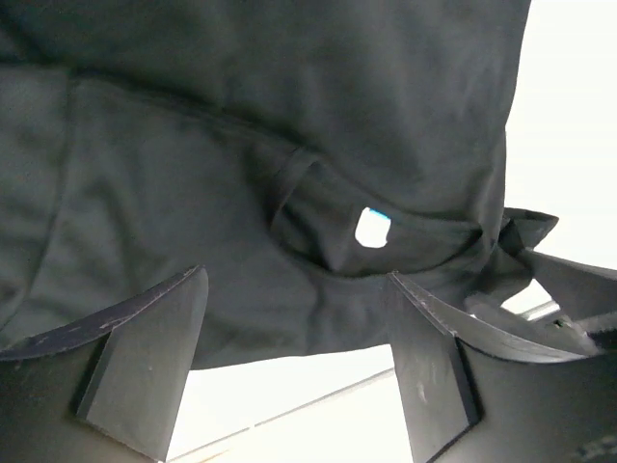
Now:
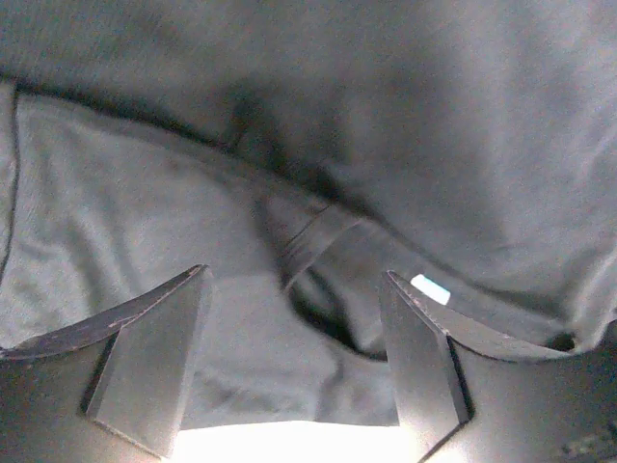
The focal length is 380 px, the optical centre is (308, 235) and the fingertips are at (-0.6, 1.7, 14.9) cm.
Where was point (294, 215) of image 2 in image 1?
[272, 160]
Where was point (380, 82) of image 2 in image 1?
[321, 54]
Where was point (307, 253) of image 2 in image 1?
[283, 192]
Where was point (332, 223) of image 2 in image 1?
[299, 165]
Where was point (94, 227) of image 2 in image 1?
[124, 182]
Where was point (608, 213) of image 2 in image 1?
[483, 144]
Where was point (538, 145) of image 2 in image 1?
[428, 95]
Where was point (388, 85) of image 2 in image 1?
[327, 55]
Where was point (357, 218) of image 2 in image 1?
[316, 160]
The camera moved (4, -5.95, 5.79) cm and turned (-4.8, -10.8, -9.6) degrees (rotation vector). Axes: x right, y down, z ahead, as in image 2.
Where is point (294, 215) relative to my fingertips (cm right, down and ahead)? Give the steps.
Match in image 1: (272, 160)
Lens distortion: small
With the camera's turn undone = (272, 160) rotated by (4.8, 10.8, 9.6) degrees = (360, 127)
Disparity in y = 127 − 215 = -88 px
Pixels from centre = 127 − 235 = -108 px
Depth = (focal length × move down − pixels from centre × move ahead) / disparity = (380 × (-5.95) − (-108) × 5.79) / (-88) = (-2261 − (-625.32)) / (-88) = -1635.68 / (-88) = 18.6 cm
Right of the camera = (x − centre x) × depth / focal length = (294 − 308) × 18.6 / 380 = -0.7 cm
Down from the camera = (y − centre y) × depth / focal length = (215 − 235) × 18.6 / 380 = -1.0 cm
Offset = (right, down, depth) − fingertips = (-0.7, -1.0, 18.6) − (-0.6, 1.7, 14.9) = (-0.1, -2.7, 3.7) cm
Would closing now pinch that exact spot? no
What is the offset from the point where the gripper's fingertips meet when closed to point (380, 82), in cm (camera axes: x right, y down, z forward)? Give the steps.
Match in image 1: (321, 54)
Lens distortion: small
With the camera's turn undone = (321, 54) rotated by (4.8, 10.8, 9.6) degrees = (432, 18)
Disparity in y = 18 − 82 = -64 px
Pixels from centre = 18 − 235 = -217 px
Depth = (focal length × move down − pixels from centre × move ahead) / disparity = (380 × (-5.95) − (-217) × 5.79) / (-64) = (-2261 − (-1256.43)) / (-64) = -1004.57 / (-64) = 15.7 cm
Right of the camera = (x − centre x) × depth / focal length = (380 − 308) × 15.7 / 380 = 3.0 cm
Down from the camera = (y − centre y) × depth / focal length = (82 − 235) × 15.7 / 380 = -6.3 cm
Offset = (right, down, depth) − fingertips = (3.0, -6.3, 15.7) − (-0.6, 1.7, 14.9) = (3.6, -8.0, 0.8) cm
Would closing now pinch that exact spot? no
